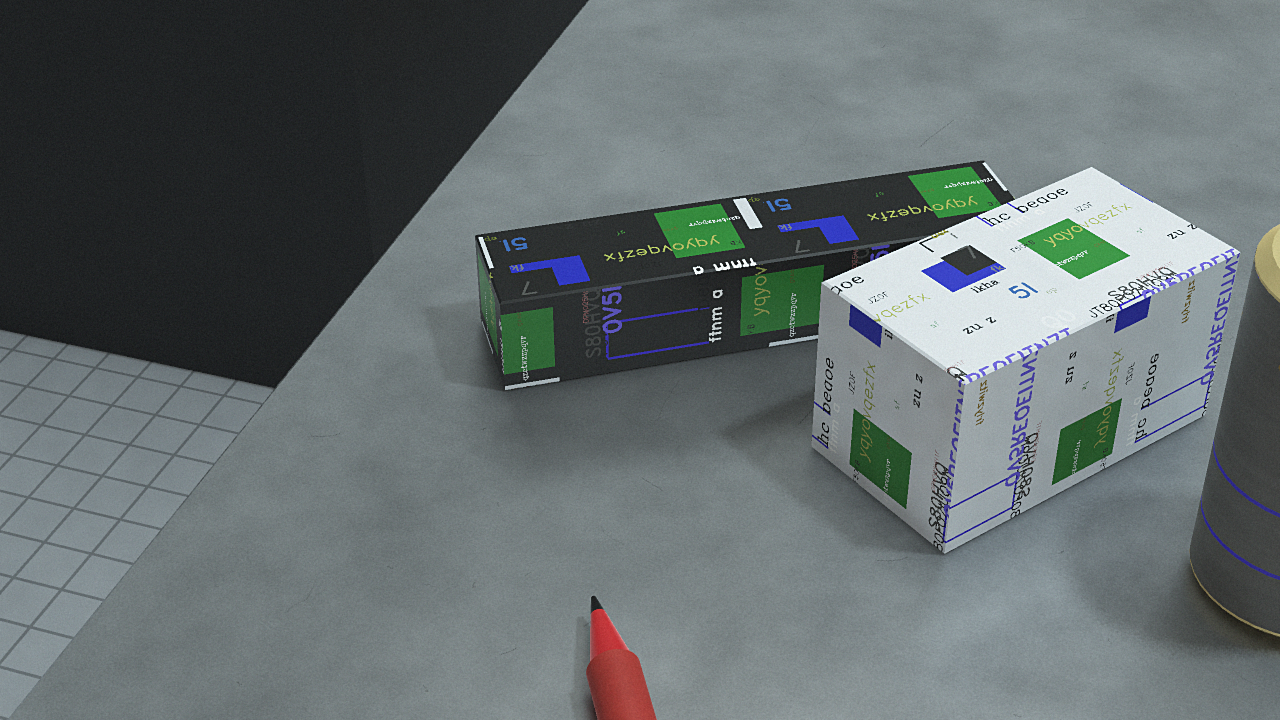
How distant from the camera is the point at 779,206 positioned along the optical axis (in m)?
0.722

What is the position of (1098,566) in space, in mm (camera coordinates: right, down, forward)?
(148, 67, 619)

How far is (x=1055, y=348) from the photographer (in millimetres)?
602

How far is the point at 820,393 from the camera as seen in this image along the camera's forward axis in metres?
0.651

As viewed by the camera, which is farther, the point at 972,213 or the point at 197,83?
the point at 197,83

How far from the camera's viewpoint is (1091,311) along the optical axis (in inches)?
24.06

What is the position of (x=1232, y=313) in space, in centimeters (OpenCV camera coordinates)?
(22.7, -1.8, 73.2)

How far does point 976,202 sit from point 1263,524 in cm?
19.7

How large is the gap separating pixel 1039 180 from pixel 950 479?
246 mm

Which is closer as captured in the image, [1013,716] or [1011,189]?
[1013,716]

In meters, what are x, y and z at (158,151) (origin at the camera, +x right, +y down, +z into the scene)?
(-0.415, -0.180, 1.649)

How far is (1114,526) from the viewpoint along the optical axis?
635mm

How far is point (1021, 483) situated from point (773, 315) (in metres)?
0.123

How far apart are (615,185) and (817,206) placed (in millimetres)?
118

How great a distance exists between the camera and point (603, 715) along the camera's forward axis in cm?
55.2

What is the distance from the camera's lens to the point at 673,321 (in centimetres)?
69.7

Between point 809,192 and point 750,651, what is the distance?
210 millimetres

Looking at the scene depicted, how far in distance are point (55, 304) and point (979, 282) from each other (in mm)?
1350

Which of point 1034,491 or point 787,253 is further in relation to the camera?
point 787,253

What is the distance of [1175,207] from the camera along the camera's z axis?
793 millimetres

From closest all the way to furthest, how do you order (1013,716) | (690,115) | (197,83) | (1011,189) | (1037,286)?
(1013,716)
(1037,286)
(1011,189)
(690,115)
(197,83)

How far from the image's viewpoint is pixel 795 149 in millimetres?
833

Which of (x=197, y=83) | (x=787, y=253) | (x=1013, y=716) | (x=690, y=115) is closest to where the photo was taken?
(x=1013, y=716)
